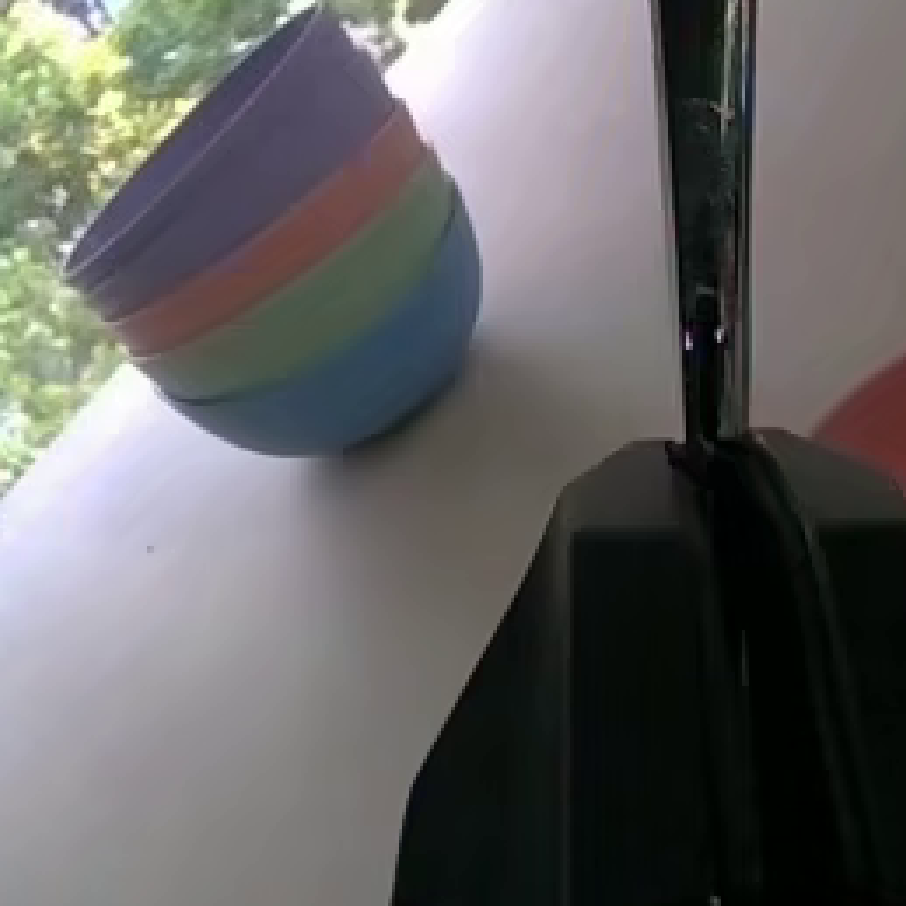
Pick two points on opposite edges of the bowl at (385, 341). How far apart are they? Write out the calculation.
Physical size ≈ 10.3 cm
Edge pixels: (232, 443), (480, 279)
Size in pixels = sqrt((480 - 232)^2 + (443 - 279)^2) = 297 px
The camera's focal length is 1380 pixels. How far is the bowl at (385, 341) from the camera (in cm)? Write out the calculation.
Distance = focal length * physical size / size in pixels = 1380 * 10.3 / 297 = 47.9 cm
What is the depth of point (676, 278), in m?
0.10
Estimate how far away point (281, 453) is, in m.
0.47
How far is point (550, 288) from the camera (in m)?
0.48
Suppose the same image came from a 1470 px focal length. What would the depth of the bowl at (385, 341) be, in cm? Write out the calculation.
Distance = focal length * physical size / size in pixels = 1470 * 10.3 / 297 = 51.0 cm
